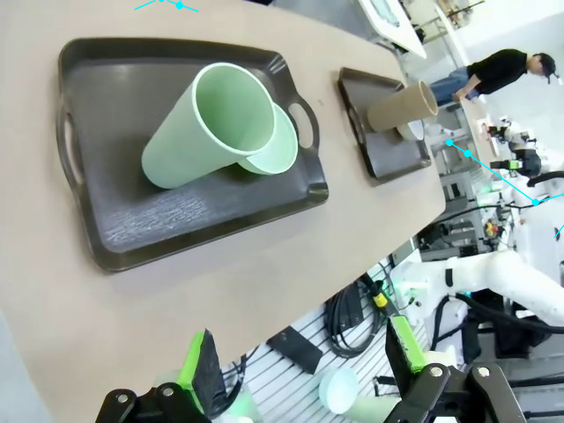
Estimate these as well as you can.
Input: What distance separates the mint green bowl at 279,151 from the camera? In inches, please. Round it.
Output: 18
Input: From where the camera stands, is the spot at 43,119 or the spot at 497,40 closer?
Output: spot at 43,119
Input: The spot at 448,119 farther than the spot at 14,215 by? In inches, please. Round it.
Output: 109
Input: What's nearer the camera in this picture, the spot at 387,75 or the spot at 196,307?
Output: spot at 196,307
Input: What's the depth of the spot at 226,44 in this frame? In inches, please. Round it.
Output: 18
